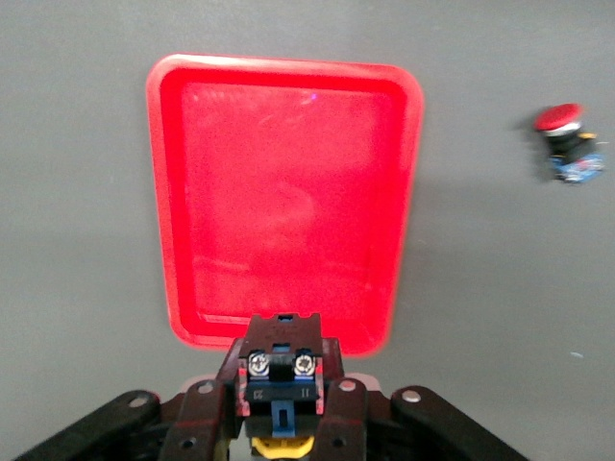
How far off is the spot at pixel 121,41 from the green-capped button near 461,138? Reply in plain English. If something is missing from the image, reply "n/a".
n/a

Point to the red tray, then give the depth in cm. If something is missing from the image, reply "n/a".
288,192, 41.4 centimetres

